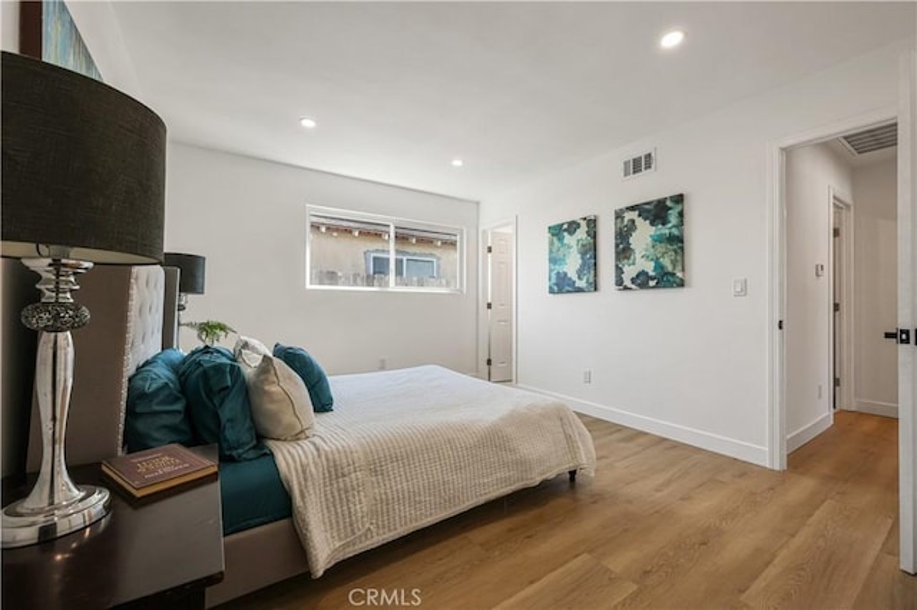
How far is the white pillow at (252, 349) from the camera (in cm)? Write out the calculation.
Endpoints: (232, 351), (270, 351)
True size ≈ 20.4 cm
Size in the image = 270 - 232 = 38 px
Focal length ≈ 390 px
Depth = focal length · true size / size in the image = 390 · 20.4 / 38 = 209.4 cm
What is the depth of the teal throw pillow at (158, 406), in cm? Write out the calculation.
Endpoints: (159, 352), (159, 447)
True size ≈ 33.1 cm
Size in the image = 447 - 352 = 95 px
Depth = focal length · true size / size in the image = 390 · 33.1 / 95 = 135.9 cm
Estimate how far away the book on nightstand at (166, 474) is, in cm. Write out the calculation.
Endpoints: (110, 479), (216, 456)
True size ≈ 28.0 cm
Size in the image = √((216 - 110)² + (479 - 456)²) = 108 px
Depth = focal length · true size / size in the image = 390 · 28.0 / 108 = 101.1 cm
